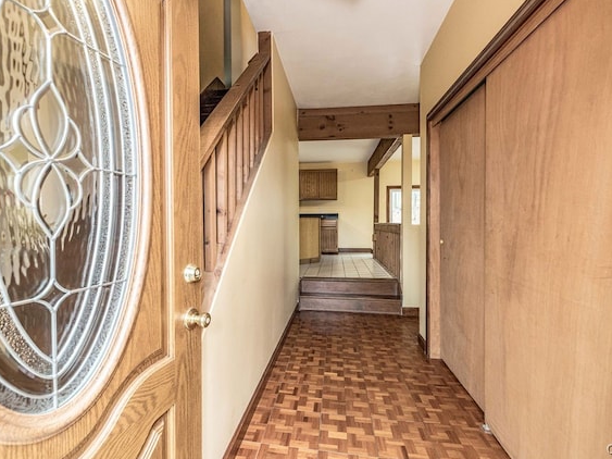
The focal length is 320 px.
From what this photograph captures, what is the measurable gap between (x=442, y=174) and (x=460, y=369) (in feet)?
4.52

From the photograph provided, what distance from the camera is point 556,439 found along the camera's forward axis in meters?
1.18

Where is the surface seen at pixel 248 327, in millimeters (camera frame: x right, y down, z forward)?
(-331, 563, 1828)

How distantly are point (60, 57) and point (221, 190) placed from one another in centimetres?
100

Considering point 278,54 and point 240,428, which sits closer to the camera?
point 240,428

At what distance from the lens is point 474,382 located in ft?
6.50

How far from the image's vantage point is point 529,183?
4.30ft

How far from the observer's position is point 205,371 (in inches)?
49.2

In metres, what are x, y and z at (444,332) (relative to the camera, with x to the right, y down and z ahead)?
(1.05, 0.78, 2.45)

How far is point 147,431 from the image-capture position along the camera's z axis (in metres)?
0.69

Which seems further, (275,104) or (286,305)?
(286,305)

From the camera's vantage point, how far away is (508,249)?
1483mm

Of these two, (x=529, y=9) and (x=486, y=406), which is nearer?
(x=529, y=9)

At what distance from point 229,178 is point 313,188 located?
5.98m

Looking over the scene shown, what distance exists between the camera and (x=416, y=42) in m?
2.48

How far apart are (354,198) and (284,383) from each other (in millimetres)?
6024

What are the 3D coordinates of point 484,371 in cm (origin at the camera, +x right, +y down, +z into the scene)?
(100, 80, 182)

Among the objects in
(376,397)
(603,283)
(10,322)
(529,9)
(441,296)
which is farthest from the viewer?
(441,296)

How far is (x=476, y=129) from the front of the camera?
1870mm

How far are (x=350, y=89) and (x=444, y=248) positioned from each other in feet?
6.34

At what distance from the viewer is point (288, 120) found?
320 cm

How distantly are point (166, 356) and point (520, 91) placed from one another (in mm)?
1636

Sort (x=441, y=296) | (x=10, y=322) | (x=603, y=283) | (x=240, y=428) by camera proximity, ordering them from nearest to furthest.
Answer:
(x=10, y=322)
(x=603, y=283)
(x=240, y=428)
(x=441, y=296)
